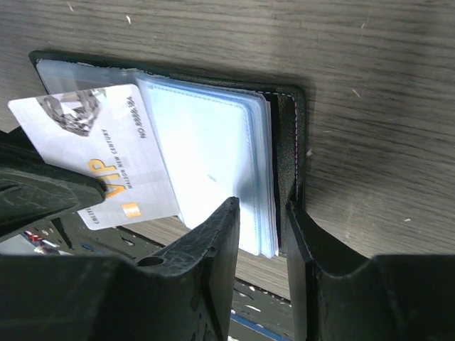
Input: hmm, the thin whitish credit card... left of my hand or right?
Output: left
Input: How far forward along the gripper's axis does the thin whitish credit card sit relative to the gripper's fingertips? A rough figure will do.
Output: about 3 centimeters
